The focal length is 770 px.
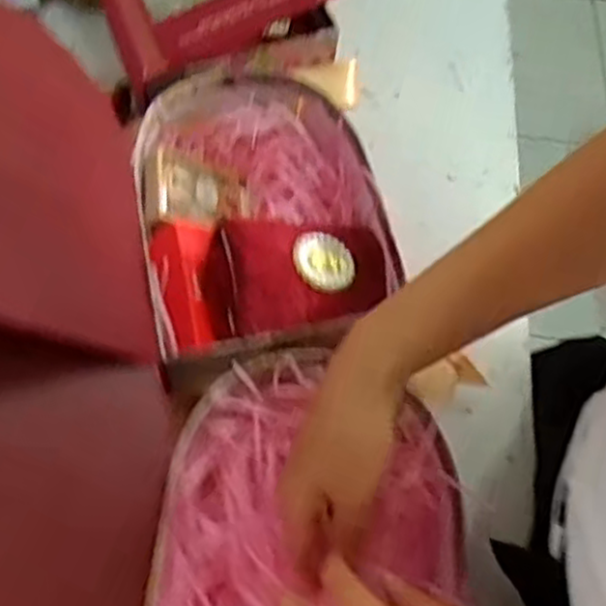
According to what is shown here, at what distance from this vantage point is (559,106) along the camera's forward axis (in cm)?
161.6

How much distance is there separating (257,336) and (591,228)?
8.29 inches

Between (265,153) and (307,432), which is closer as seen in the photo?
(307,432)

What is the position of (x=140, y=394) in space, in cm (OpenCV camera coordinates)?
(-9.4, 5.2, 45.5)

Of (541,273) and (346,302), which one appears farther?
(346,302)

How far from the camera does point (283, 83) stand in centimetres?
57.3

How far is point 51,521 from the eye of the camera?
41.9 centimetres

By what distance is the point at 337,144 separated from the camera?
0.590 meters

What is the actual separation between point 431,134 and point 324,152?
0.408 feet

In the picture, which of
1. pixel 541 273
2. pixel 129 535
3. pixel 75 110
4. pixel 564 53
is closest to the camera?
pixel 541 273

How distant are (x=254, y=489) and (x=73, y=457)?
10.6cm

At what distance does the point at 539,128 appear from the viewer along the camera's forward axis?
1.572 meters

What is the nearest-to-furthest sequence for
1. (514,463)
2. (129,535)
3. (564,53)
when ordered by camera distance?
(129,535) < (514,463) < (564,53)

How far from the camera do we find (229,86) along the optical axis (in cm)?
57.4

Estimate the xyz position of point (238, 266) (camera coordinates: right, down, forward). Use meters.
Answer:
(-0.042, -0.024, 0.492)

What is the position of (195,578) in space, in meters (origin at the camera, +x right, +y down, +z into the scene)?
(-0.061, 0.153, 0.455)

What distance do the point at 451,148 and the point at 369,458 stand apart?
35.8 centimetres

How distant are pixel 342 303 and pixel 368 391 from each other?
0.128 m

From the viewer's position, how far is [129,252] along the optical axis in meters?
0.488

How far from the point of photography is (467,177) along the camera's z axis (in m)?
0.650

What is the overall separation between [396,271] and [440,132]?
0.202m

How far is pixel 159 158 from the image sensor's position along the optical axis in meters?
0.553

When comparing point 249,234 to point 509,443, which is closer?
point 249,234
